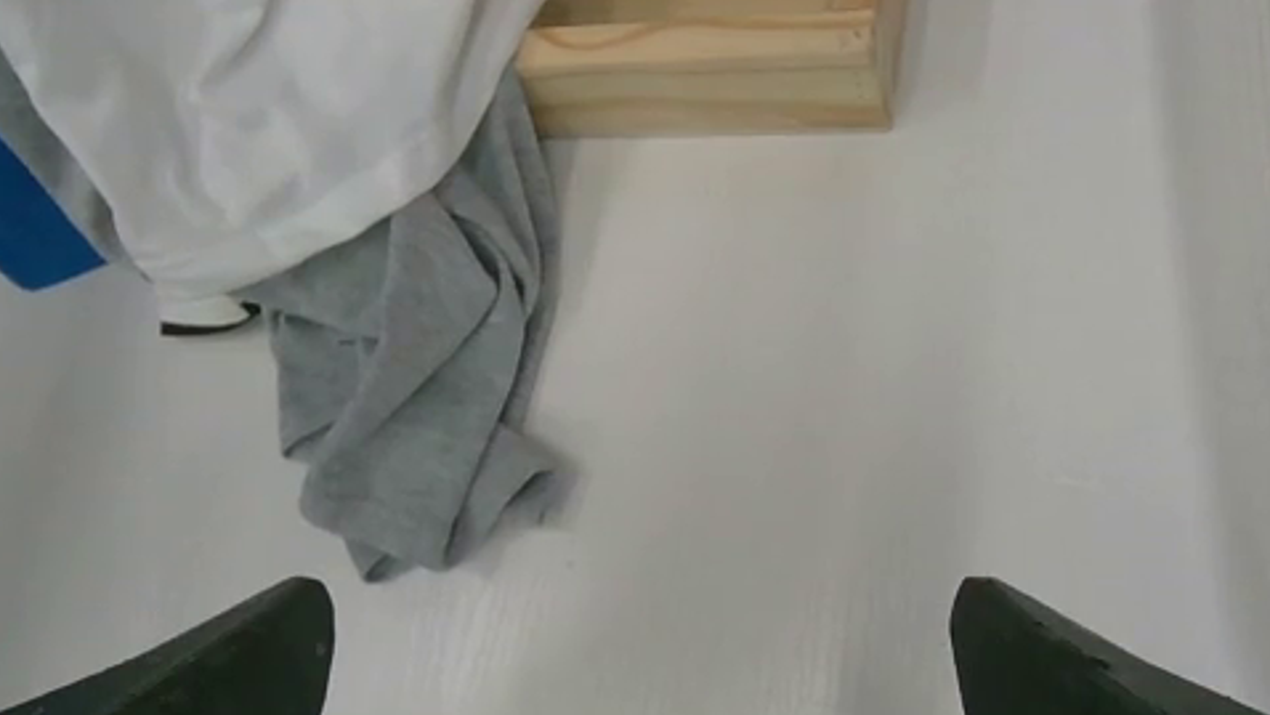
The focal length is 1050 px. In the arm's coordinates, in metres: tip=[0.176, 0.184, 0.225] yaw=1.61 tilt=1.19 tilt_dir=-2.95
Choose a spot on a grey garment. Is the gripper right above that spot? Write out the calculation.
Grey garment: pixel (410, 330)
Spot straight below the gripper: (880, 696)
Error right in the picture ≈ -0.152 m
Error up in the picture ≈ 0.129 m
Picture right, in the arm's axes = (cos(yaw), sin(yaw)) = (cos(1.61), sin(1.61)) = (-0.039, 0.999)
Picture up, in the arm's axes = (-sin(yaw), cos(yaw)) = (-0.999, -0.039)
Move = error right * picture right + error up * picture up = -0.152 * (-0.039, 0.999) + 0.129 * (-0.999, -0.039) = (-0.123, -0.157) m
Goal = tip + move = (0.176, 0.184) + (-0.123, -0.157) = (0.053, 0.027) m
Distance to move = sqrt((-0.123)^2 + (-0.157)^2) = 0.199 m
Lined up (within 0.02 m)? 0.199 >= 0.02, so no
